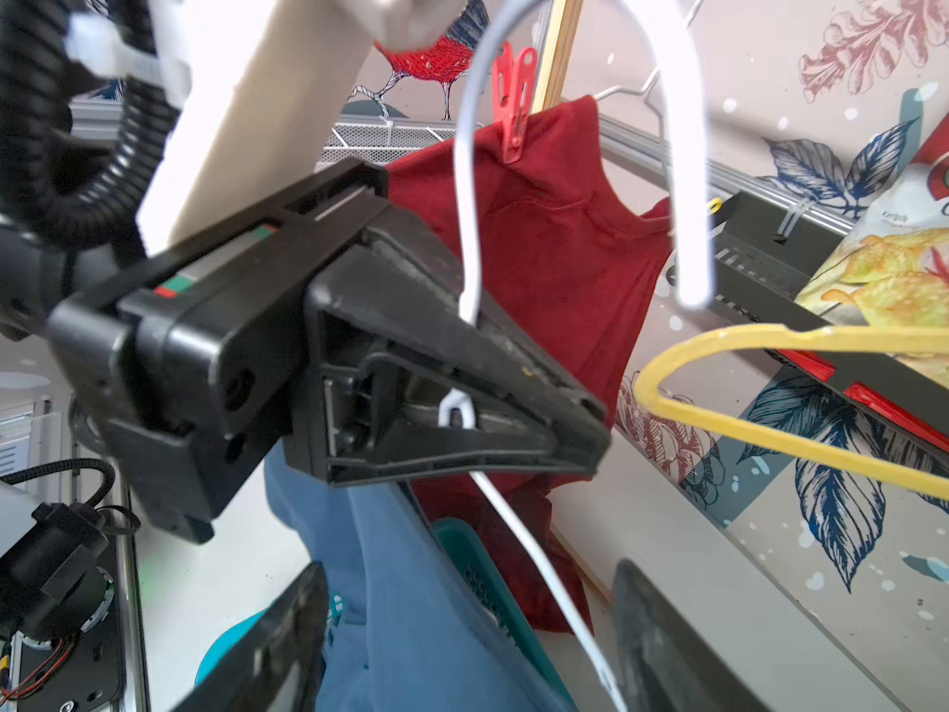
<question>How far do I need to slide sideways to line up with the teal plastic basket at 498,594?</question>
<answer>right by 3.0 cm</answer>
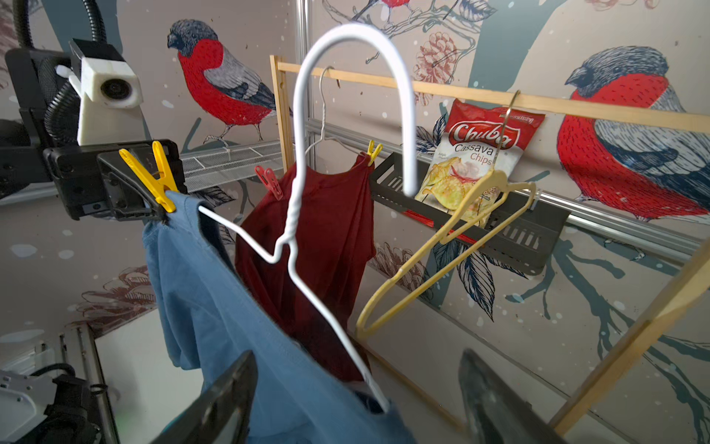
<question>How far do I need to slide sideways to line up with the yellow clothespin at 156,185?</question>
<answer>left by 17.4 cm</answer>
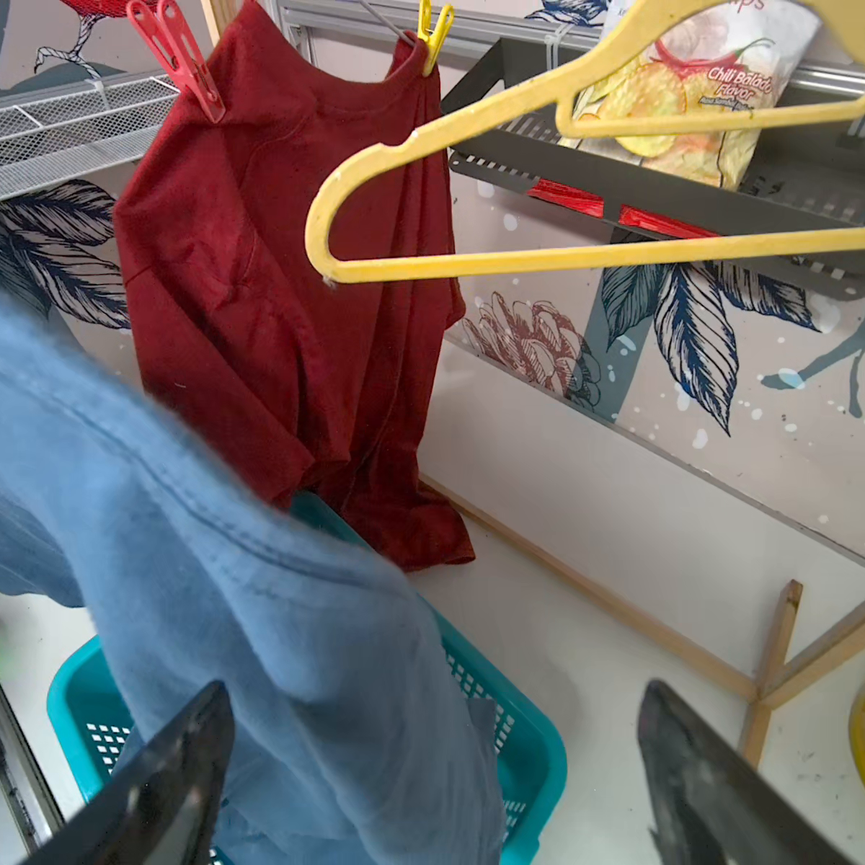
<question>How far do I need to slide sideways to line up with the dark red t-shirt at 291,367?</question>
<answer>left by 10.6 cm</answer>
